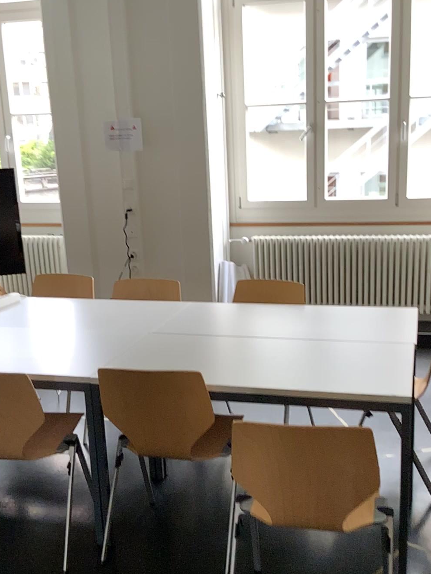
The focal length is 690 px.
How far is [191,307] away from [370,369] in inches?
46.8

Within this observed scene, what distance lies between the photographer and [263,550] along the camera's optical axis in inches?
104

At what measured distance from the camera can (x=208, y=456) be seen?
2.65 metres

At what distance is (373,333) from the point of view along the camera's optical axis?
2981mm

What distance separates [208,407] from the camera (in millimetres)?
2529

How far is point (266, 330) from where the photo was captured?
3.10 m

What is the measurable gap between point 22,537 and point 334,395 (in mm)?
1458

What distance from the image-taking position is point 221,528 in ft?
9.36

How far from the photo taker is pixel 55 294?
415 centimetres

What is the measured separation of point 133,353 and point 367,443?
132 cm

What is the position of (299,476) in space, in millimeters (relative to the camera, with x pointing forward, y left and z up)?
(2006, -244, -555)

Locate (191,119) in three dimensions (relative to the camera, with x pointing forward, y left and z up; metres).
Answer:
(4.97, 0.17, 1.20)

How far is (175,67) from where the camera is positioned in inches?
194

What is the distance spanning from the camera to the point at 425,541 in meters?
2.68

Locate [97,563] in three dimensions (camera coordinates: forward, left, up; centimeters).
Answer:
(267, 45, -107)
